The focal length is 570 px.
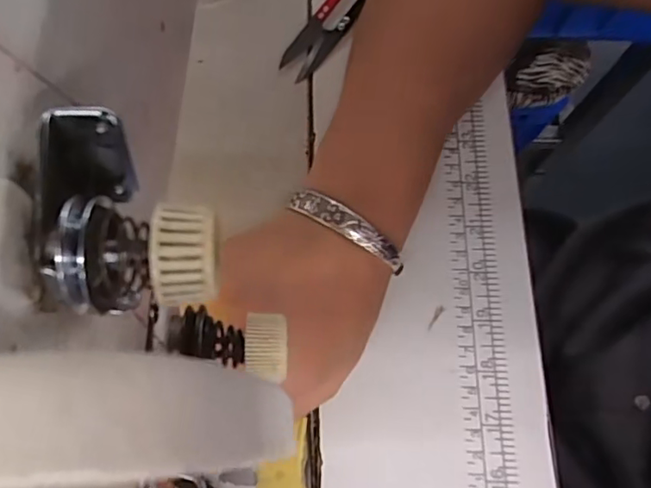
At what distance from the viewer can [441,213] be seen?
0.316 metres

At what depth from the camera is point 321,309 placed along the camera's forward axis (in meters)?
0.236

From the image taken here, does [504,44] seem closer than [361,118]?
No

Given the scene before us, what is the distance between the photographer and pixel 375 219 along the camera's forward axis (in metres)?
0.254

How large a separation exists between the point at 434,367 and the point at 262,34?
0.221 m

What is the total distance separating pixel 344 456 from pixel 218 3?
0.880 ft

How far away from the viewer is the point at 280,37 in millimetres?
356

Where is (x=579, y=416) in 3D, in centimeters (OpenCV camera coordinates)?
(17.2, 11.9, 40.7)

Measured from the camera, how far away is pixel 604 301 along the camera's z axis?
1.485 feet

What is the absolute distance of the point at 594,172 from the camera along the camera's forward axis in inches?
42.78

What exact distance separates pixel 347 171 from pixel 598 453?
0.278m

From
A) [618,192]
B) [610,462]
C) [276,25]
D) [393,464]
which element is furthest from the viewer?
[618,192]

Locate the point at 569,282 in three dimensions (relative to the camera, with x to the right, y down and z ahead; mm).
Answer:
(186, 31, 462)

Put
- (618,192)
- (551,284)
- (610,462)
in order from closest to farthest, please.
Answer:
(610,462)
(551,284)
(618,192)

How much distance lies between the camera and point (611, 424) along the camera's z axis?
0.399 m

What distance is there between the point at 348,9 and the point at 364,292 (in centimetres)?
18.8

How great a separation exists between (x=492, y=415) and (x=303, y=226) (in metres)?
0.132

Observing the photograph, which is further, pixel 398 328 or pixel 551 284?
pixel 551 284

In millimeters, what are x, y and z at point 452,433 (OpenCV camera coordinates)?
(60, 92, 281)

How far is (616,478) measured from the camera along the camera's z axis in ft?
1.273

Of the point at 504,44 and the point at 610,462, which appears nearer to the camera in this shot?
the point at 504,44

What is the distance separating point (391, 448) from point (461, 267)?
99 millimetres

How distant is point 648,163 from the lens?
1.077 metres
